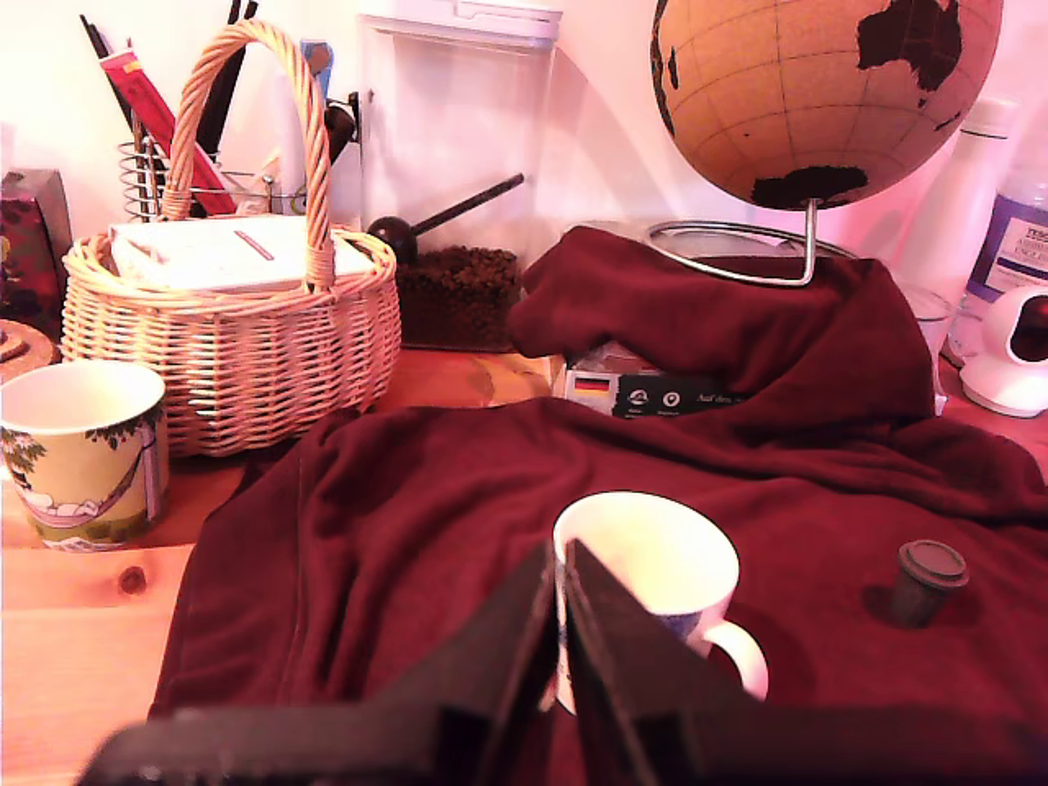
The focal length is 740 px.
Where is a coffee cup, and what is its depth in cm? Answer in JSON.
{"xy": [118, 449], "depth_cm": 38.9}
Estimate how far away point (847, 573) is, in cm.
45.5
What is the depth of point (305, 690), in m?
0.322
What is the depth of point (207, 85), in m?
0.490
